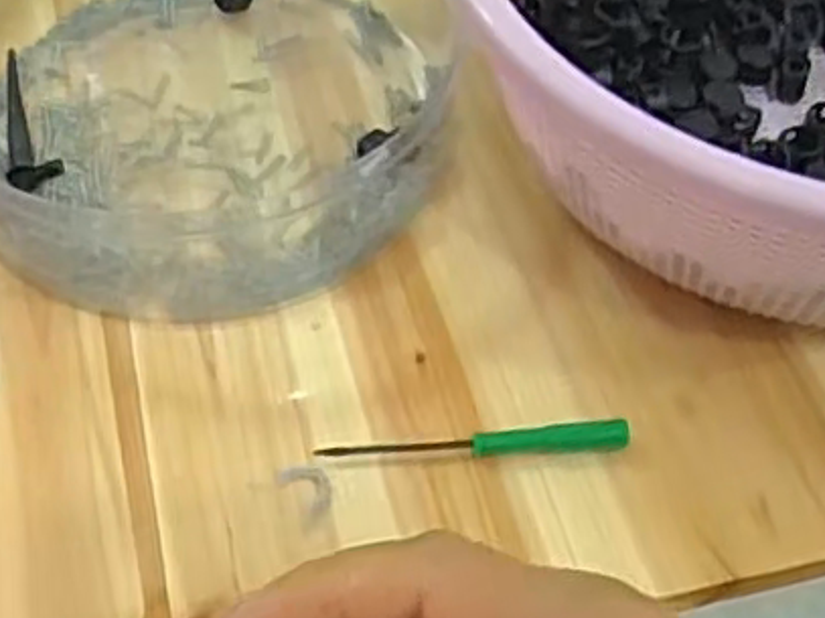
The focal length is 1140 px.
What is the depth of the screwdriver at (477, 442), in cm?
36.4
